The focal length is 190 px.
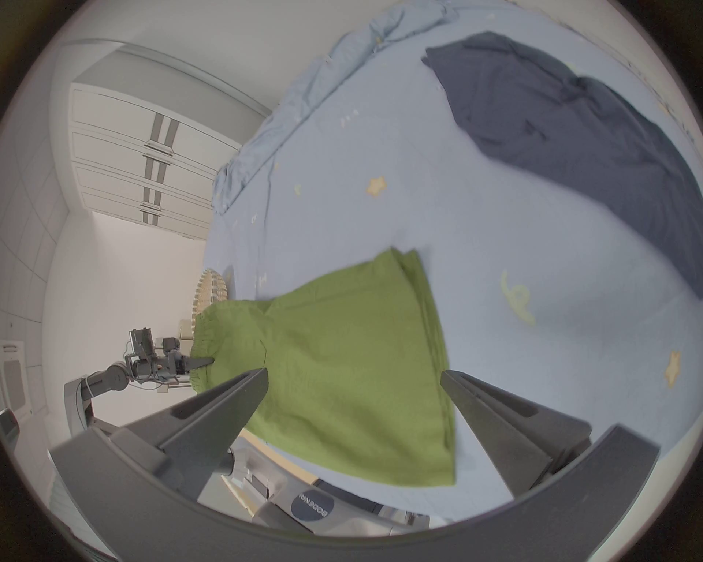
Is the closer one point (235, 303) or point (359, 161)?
point (359, 161)

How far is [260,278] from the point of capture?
0.435 metres

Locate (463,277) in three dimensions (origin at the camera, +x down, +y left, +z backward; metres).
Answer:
(-0.004, -0.111, -0.172)

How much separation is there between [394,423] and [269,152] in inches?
33.96

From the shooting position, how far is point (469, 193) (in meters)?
0.177

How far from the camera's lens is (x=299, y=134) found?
49.0 centimetres

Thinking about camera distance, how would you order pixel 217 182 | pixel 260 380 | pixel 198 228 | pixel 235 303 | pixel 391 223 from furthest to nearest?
1. pixel 198 228
2. pixel 217 182
3. pixel 235 303
4. pixel 391 223
5. pixel 260 380

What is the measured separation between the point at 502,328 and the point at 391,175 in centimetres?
23.6

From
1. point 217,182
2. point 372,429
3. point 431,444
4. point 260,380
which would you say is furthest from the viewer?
point 217,182

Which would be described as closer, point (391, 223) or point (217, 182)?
point (391, 223)

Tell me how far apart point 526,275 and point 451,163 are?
0.516ft

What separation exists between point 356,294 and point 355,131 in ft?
1.070

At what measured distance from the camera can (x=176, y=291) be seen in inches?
87.72

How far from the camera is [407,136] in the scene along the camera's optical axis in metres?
0.240

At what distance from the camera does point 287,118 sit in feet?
1.697

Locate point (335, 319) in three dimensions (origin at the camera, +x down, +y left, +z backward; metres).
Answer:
(0.050, 0.022, -0.249)

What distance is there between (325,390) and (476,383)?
212 mm

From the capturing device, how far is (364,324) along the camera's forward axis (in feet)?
0.731

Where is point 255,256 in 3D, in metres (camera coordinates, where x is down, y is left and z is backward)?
(-0.068, 0.262, -0.481)

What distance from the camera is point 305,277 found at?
1.068ft

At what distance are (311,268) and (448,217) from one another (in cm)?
22.4

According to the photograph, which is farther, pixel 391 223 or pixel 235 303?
pixel 235 303

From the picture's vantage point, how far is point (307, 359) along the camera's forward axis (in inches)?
10.39
